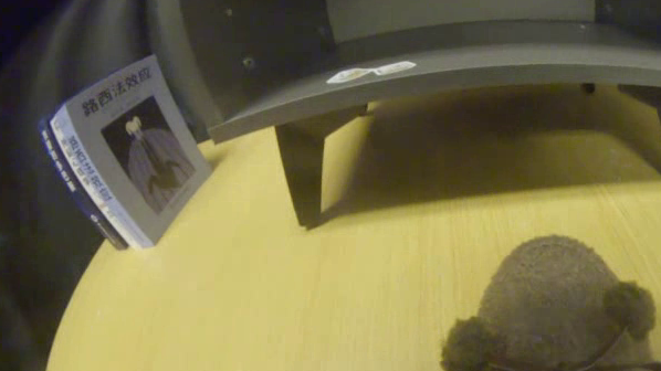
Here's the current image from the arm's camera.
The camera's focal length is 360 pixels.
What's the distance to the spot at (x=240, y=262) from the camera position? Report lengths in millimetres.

310 mm or so.

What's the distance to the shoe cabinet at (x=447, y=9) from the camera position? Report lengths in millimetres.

417 mm or so.

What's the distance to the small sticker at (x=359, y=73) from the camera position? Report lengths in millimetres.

238 mm or so.

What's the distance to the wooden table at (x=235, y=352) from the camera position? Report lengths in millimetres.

220 mm or so.

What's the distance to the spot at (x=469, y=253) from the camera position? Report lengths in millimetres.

215 mm or so.

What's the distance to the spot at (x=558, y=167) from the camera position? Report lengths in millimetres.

266 mm or so.

